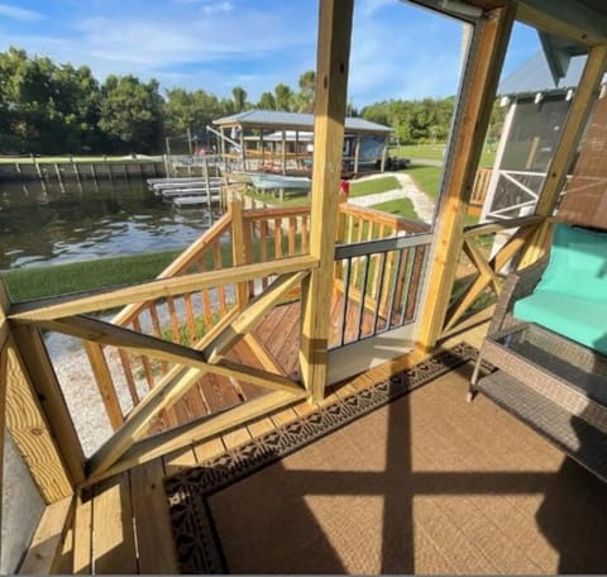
Would a 0.3 metres slot accommodate the wooden post near (463, 165) widthwise? True or false?
Answer: True.
What's the length of the vector from the wooden post near (463, 165) to the pressure-treated lumber near (152, 289)?
Answer: Approximately 1.76 metres.
Depth comparison between the wooden post near (463, 165) and the pressure-treated lumber near (152, 289): which is farther?
Answer: The wooden post.
What's the span of the wooden post near (463, 165) along its longest direction?
Answer: Approximately 1.93 metres.
